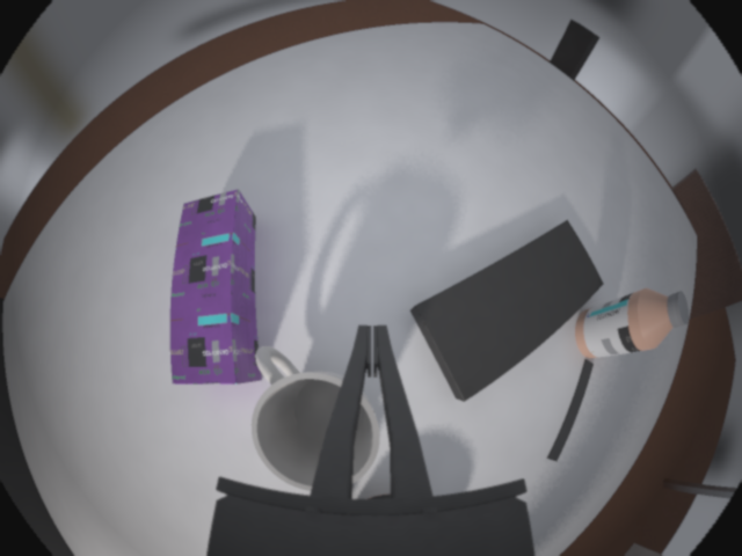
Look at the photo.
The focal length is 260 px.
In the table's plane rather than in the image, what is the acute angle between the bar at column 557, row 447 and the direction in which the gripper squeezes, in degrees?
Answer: About 60°
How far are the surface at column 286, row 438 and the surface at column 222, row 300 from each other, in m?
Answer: About 0.114 meters
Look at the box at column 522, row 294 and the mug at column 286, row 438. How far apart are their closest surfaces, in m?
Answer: About 0.068 meters
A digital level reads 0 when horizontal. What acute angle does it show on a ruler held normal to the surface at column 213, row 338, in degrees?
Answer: About 90°
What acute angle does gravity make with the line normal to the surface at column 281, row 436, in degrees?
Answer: About 87°
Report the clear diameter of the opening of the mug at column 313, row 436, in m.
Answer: About 0.067 meters
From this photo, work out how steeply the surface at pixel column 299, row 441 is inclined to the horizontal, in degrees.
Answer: About 85°
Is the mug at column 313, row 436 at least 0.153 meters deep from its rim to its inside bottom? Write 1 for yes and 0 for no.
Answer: 0
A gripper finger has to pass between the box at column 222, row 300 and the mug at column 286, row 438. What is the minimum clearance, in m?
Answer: About 0.020 meters
